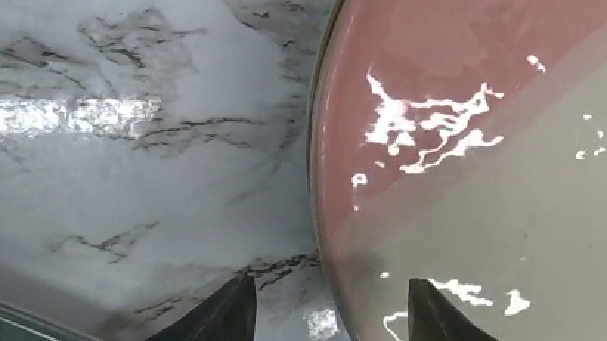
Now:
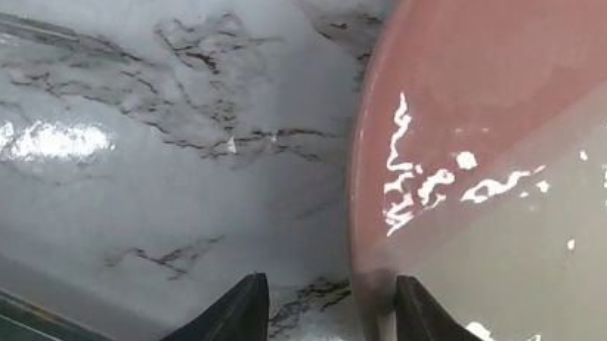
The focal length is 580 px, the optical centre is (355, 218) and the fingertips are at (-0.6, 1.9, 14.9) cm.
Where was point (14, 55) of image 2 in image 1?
out of view
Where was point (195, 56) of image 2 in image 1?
[120, 52]
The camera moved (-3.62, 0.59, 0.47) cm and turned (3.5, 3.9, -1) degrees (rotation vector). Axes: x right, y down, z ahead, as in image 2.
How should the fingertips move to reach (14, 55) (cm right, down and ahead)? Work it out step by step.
In image 1: out of view, so can't triangulate
Depth ≈ 15.4 cm
Right of the camera ≈ -9.2 cm
Down from the camera ≈ -4.4 cm
Offset = (right, down, depth) - fingertips = (-9.2, -4.4, 15.4) - (-0.6, 1.9, 14.9) = (-8.6, -6.3, 0.5) cm
Would closing now pinch that exact spot? no
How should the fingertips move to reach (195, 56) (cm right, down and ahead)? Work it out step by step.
In image 1: (120, 52)
Lens distortion: small
Corrected for the turn = (120, 52) rotated by (-3.5, -3.9, 1) degrees = (80, 81)
Disparity in x = 80 - 195 = -115 px
Pixels from centre = 80 - 355 = -275 px
Depth = (focal length · move right - pixels from centre · move ahead) / disparity = (580 · (-3.62) - (-275) · 0.47) / (-115) = (-2099.6 - (-129.25)) / (-115) = -1970.35 / (-115) = 17.1 cm
Right of the camera = (x - centre x) · depth / focal length = (195 - 355) · 17.1 / 580 = -4.7 cm
Down from the camera = (y - centre y) · depth / focal length = (56 - 218) · 17.1 / 580 = -4.8 cm
Offset = (right, down, depth) - fingertips = (-4.7, -4.8, 17.1) - (-0.6, 1.9, 14.9) = (-4.1, -6.7, 2.2) cm
Would closing now pinch that exact spot? no
